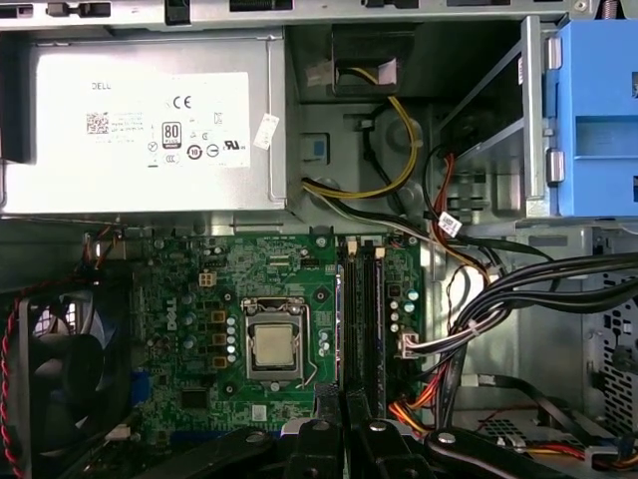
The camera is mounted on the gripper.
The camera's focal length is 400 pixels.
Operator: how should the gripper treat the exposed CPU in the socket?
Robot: Avoid touching it; hold only by edges
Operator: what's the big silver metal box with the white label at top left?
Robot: Power supply unit
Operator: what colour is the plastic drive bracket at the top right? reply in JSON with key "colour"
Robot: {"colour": "blue"}
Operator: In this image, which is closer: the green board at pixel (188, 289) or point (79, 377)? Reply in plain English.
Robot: Point (79, 377) is closer to the camera.
